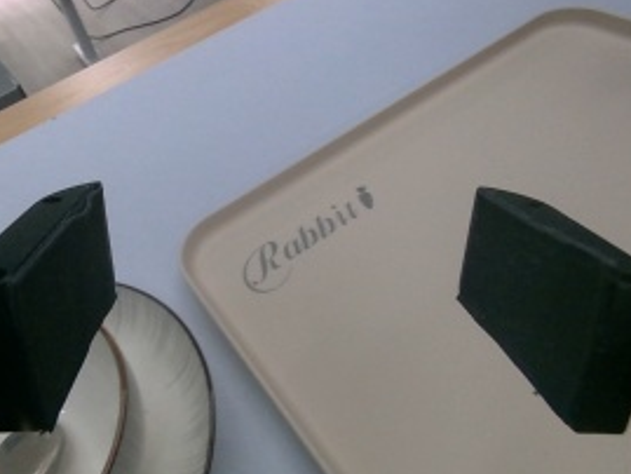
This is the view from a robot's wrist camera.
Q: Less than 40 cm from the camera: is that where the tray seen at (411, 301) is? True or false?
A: True.
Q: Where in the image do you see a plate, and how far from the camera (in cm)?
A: (155, 400), 25.1 cm
